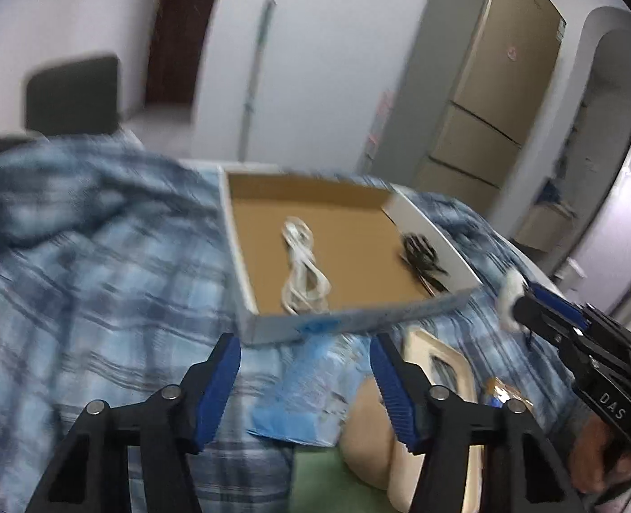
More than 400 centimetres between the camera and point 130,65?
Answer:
no
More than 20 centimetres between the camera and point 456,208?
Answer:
yes
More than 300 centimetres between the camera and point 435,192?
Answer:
no
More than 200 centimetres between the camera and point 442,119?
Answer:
no
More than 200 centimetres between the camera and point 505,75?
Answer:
no
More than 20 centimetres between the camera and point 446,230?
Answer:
yes
